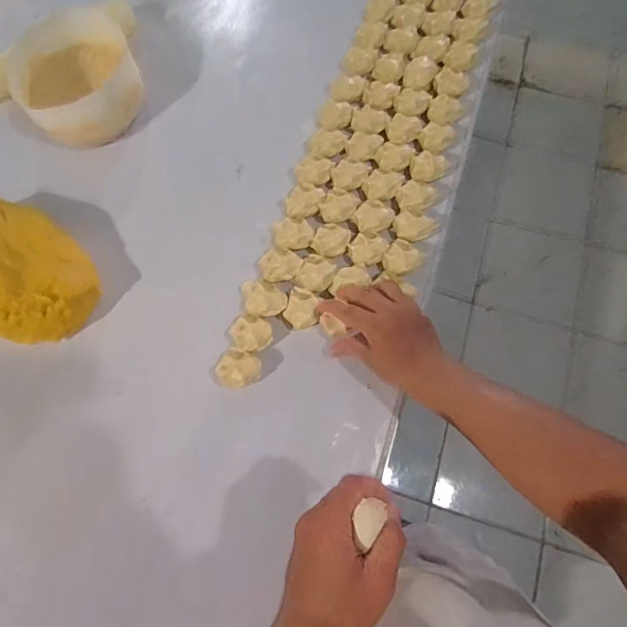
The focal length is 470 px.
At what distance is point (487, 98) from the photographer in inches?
68.55

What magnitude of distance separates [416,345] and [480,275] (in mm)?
1064

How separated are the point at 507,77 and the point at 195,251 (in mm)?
1584

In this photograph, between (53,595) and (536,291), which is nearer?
(53,595)

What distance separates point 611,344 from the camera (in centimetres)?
143.7

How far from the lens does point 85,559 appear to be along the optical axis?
52.9 cm

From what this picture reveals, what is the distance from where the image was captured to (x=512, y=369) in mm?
1429

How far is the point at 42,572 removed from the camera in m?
0.52

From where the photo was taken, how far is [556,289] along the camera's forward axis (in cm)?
148.8

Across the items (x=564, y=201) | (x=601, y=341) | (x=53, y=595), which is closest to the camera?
(x=53, y=595)

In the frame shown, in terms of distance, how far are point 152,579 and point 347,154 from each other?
1.922 ft

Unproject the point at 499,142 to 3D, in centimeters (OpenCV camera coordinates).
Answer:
(66.9, -62.0, 171.3)

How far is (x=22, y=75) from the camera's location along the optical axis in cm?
63.5

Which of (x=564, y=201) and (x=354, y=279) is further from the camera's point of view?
(x=564, y=201)

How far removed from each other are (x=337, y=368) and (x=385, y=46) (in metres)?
0.51

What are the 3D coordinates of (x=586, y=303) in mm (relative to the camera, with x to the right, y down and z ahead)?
(846, -34, 1488)

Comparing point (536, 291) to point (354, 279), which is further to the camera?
point (536, 291)

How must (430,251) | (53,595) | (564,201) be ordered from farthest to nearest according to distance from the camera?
1. (564,201)
2. (430,251)
3. (53,595)

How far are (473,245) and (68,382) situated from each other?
123.2 centimetres

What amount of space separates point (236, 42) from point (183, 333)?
0.49 metres

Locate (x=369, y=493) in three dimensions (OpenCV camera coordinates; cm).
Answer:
(4.5, 14.5, 38.4)

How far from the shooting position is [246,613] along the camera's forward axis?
0.50 m

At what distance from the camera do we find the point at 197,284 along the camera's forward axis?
61.9cm
